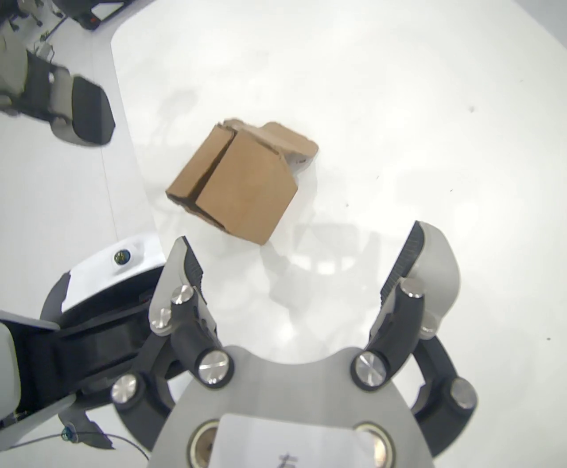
Q: Let me know the depth of the point at x=462, y=392. Answer in centimetres.
A: 6.1 cm
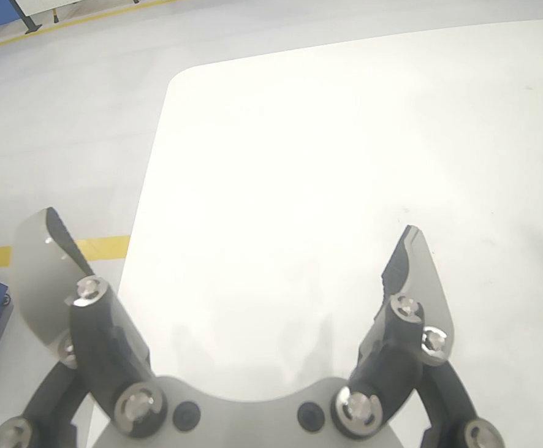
Q: Let me know the depth of the point at x=103, y=33. Answer in centimetres.
A: 235.4 cm
